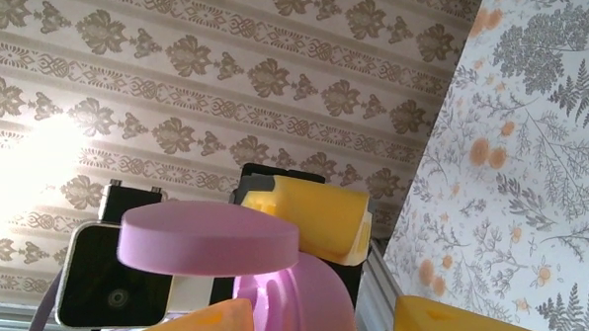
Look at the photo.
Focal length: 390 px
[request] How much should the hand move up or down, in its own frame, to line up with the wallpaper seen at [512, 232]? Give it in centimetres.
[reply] down 18.7
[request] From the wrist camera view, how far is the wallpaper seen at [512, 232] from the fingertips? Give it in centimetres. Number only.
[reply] 42.3
